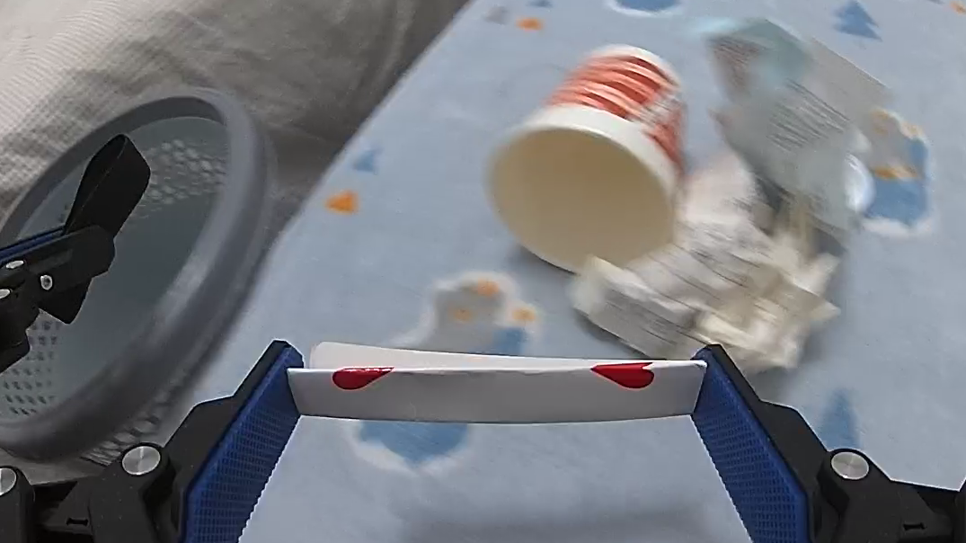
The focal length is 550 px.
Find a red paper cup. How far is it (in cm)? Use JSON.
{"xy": [599, 166], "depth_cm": 18.0}
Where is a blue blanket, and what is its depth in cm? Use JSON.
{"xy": [945, 410], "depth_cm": 14.6}
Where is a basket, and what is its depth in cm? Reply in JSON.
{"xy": [243, 176], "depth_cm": 25.2}
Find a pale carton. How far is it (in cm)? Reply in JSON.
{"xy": [793, 111], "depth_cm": 15.0}
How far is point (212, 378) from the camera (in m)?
0.212
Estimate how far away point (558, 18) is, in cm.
34.7
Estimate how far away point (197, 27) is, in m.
0.438
